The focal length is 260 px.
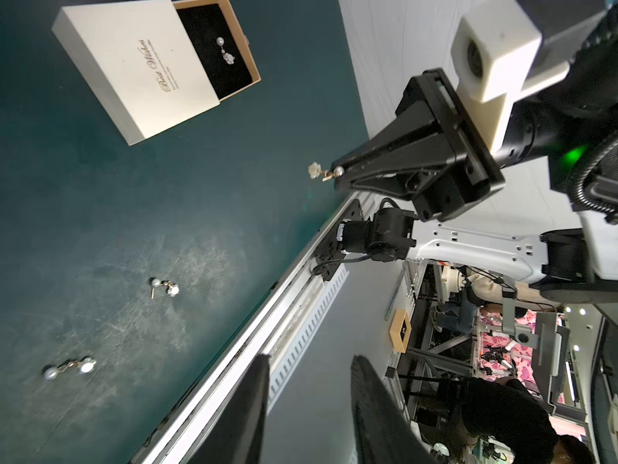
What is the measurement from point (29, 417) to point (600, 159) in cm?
45.1

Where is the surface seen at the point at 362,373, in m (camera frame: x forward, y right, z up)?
(0.085, 0.017, -0.042)

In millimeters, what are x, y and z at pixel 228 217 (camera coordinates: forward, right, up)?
(331, -101, 18)

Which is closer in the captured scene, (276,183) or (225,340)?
(225,340)

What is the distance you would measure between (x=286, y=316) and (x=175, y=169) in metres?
0.259

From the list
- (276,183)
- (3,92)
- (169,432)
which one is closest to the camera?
(3,92)

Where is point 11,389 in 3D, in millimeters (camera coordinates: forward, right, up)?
(190, -212, -104)

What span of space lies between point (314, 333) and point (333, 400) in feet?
0.529

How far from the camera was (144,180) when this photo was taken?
0.832 feet

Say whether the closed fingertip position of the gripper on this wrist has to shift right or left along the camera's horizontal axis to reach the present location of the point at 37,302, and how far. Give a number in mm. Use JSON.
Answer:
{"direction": "left", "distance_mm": 205}

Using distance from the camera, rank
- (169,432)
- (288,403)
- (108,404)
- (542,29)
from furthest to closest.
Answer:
(288,403)
(169,432)
(108,404)
(542,29)

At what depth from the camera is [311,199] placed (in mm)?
467

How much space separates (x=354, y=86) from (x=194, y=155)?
0.444 meters

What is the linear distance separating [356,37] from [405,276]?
2.241 feet

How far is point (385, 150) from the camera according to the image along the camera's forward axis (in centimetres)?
19.2

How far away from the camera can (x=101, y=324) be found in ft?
0.753

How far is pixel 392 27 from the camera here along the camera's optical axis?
55.1 centimetres

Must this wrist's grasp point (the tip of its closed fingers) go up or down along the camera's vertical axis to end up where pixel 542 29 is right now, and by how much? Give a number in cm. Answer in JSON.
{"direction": "up", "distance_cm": 12.8}

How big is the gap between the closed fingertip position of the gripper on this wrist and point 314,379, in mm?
437

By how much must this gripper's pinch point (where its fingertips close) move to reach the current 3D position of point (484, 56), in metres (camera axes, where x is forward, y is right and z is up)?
(0.017, 0.078, 0.121)

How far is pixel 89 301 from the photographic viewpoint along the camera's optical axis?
223 mm

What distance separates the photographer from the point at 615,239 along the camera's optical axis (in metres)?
0.300

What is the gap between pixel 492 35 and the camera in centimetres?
11.2

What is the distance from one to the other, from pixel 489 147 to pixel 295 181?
0.298 meters

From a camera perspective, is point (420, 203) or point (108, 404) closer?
point (420, 203)

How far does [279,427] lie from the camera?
1.342 ft

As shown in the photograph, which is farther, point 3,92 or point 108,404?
point 108,404
